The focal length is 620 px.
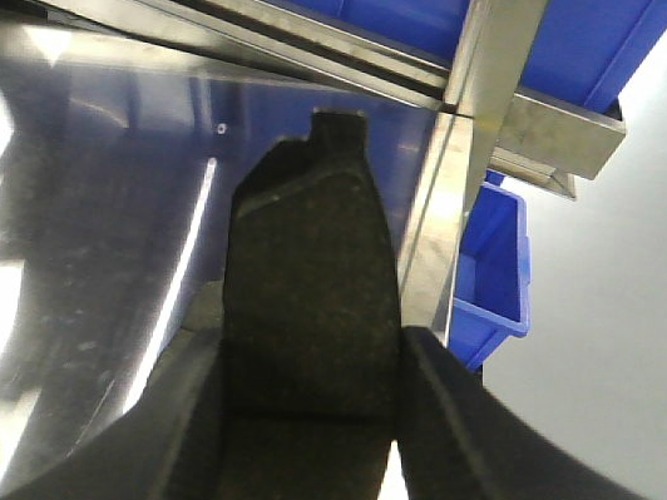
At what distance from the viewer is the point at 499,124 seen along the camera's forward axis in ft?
2.006

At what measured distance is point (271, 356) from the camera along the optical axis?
0.121m

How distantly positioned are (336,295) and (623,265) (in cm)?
161.8

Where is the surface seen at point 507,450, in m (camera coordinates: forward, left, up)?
(0.081, -0.022, -0.025)

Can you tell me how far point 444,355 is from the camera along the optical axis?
0.371 ft

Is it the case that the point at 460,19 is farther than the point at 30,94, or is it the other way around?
the point at 460,19

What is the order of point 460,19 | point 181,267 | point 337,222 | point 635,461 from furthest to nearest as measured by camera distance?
point 635,461 > point 460,19 > point 181,267 > point 337,222

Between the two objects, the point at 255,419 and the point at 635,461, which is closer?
the point at 255,419

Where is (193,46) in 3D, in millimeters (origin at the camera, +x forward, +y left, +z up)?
(649, 148, 215)

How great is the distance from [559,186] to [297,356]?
663 mm

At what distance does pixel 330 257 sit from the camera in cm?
11.6

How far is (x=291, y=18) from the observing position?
2.115 ft

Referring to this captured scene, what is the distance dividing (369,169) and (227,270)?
3.2 cm

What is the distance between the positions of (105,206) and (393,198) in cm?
22.3

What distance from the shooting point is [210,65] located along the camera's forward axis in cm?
62.6

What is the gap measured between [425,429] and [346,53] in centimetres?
60.4

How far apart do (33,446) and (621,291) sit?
1.444 metres

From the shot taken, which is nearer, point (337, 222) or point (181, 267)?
point (337, 222)

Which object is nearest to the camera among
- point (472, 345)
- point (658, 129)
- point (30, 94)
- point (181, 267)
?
point (181, 267)

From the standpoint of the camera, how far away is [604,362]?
53.22 inches

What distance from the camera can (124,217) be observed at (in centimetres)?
45.1

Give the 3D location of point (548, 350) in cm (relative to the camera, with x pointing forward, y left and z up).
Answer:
(135.6, -45.4, -21.2)

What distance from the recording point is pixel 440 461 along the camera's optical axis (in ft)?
0.294
